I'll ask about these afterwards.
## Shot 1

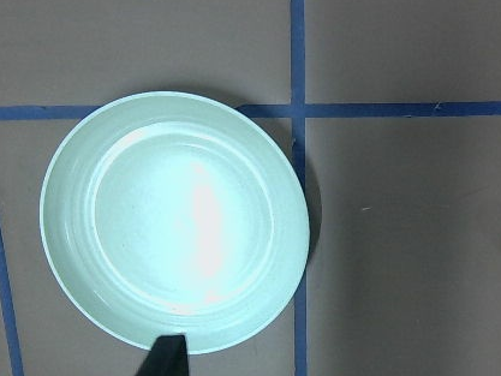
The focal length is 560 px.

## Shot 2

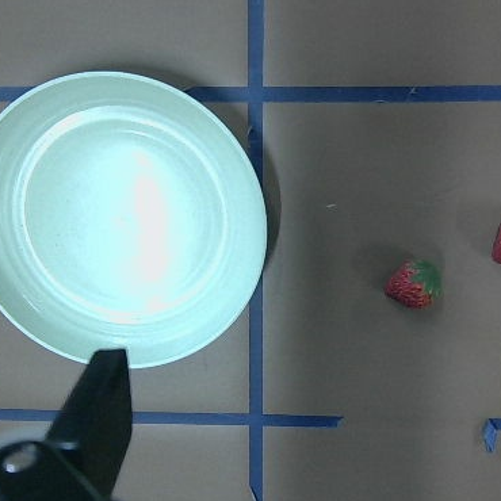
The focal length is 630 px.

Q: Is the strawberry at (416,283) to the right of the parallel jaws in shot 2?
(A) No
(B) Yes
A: B
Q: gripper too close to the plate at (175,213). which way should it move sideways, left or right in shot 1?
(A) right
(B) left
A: A
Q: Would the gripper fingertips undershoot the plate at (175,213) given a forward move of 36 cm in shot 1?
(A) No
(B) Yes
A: A
